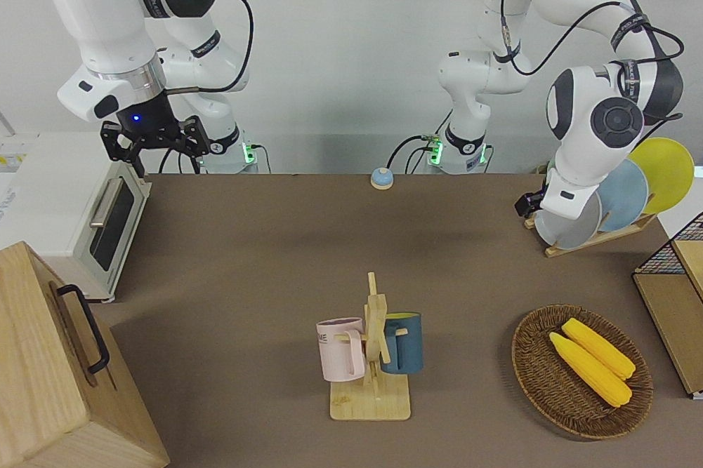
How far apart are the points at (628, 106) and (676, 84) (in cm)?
11.1
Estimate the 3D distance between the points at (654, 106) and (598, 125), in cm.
12.9
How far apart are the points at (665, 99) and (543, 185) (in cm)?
22.6
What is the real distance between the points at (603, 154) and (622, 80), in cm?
12.6
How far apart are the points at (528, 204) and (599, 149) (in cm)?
22.8
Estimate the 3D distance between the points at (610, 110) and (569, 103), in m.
0.07
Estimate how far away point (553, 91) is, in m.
0.70
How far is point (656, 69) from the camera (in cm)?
63.9
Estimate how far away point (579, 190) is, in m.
0.72
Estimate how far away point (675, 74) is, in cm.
63.3
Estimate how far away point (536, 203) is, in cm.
86.7
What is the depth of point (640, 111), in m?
0.60
